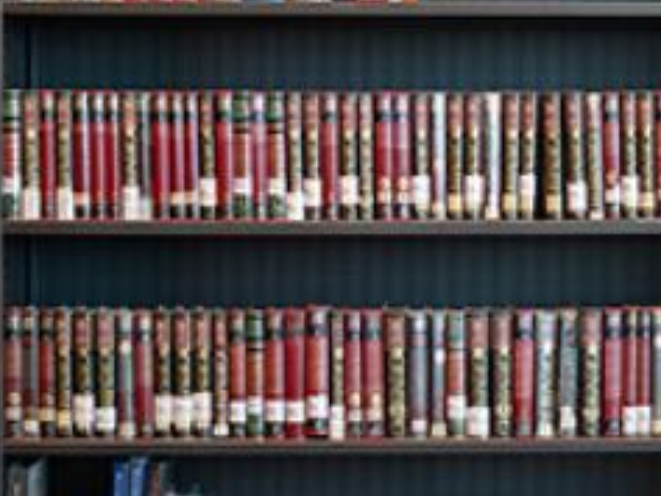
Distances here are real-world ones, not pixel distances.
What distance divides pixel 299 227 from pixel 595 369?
567 millimetres

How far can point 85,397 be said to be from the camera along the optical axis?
313cm

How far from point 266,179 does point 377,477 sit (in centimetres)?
64

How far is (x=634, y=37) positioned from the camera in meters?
3.28

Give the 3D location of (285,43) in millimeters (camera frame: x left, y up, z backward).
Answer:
(83, 384, -3331)

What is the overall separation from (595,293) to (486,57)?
0.49 metres

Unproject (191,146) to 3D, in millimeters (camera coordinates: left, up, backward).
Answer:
(239, 177, -3103)

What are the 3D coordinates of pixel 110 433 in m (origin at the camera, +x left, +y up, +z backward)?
(0.38, -0.32, -3.13)

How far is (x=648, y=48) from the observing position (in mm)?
3283

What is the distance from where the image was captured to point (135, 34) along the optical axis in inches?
132

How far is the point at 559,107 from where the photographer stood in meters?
3.05

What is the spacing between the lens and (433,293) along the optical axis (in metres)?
3.33

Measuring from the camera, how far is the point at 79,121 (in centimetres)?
311

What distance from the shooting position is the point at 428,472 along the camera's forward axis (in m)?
3.35

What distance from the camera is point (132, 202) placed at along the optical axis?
3.11m

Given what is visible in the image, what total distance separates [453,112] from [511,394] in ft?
1.64

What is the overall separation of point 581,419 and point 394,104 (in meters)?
0.64

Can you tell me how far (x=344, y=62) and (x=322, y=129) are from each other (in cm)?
28
